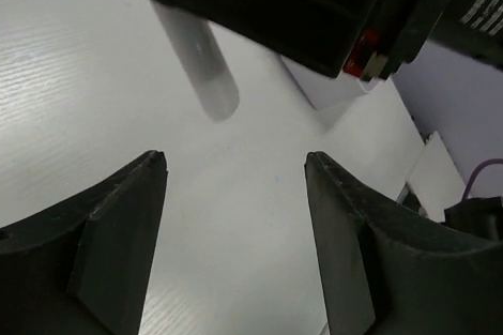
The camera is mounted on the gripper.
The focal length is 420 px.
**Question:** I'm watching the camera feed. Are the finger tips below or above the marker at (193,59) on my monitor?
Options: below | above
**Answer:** below

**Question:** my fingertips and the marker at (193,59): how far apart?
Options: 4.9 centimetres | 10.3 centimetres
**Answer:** 4.9 centimetres

